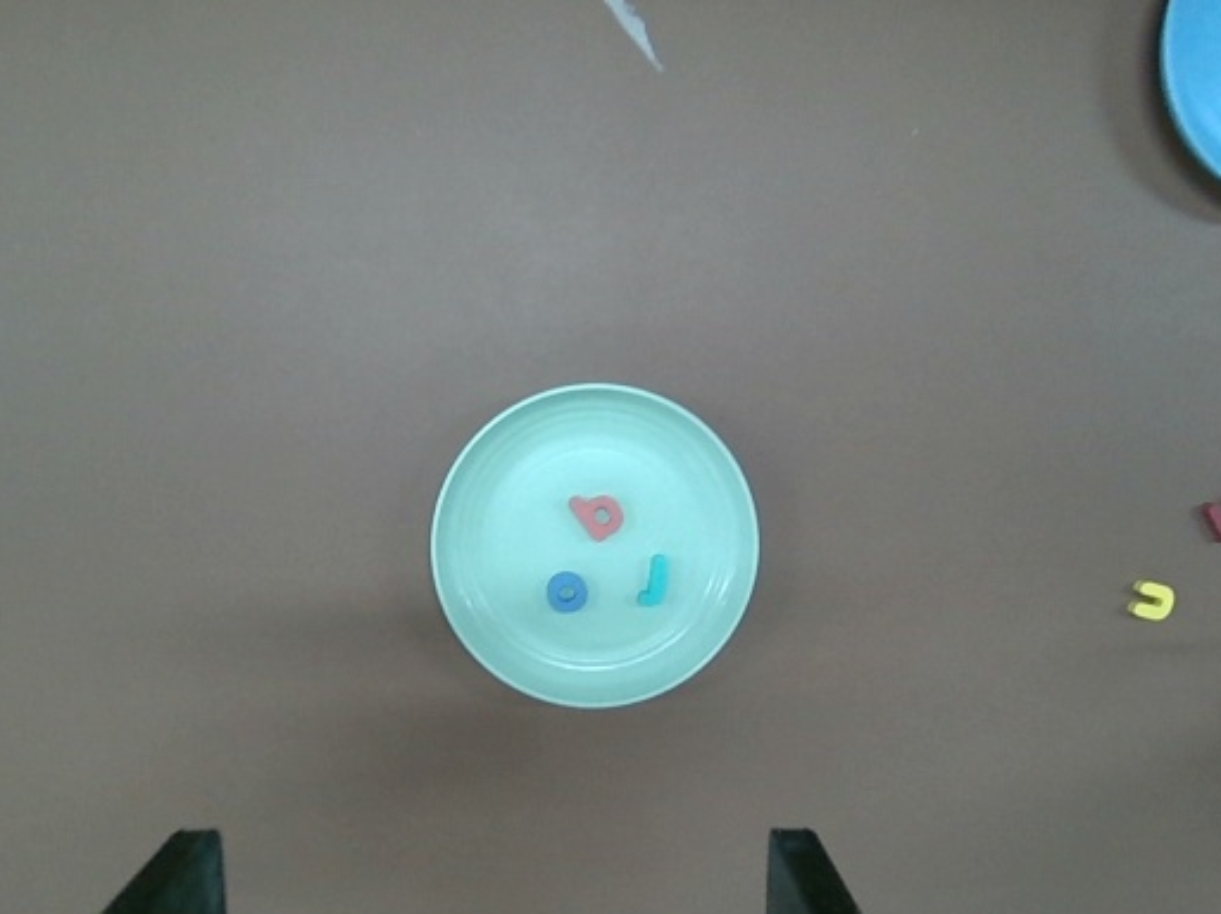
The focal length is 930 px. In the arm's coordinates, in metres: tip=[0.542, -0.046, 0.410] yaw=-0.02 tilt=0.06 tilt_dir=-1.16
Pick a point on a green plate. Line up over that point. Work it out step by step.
Green plate: pixel (505, 517)
Spot straight below the gripper: (524, 507)
Gap right in the image ≈ -0.012 m
Gap up in the image ≈ -0.005 m
Image right, in the arm's axes = (cos(yaw), sin(yaw)) = (cos(-0.02), sin(-0.02)) = (1.000, -0.020)
Image up, in the arm's axes = (-sin(yaw), cos(yaw)) = (0.020, 1.000)
Move = gap right × image right + gap up × image up = -0.012 × (1.000, -0.020) + (-0.005) × (0.020, 1.000) = (-0.012, -0.005) m
Goal = tip + move = (0.542, -0.046) + (-0.012, -0.005) = (0.530, -0.051) m
Length of the move = √((-0.012)² + (-0.005)²) = 0.013 m
Lined up already (within 0.02 m)? 0.013 < 0.02, so yes
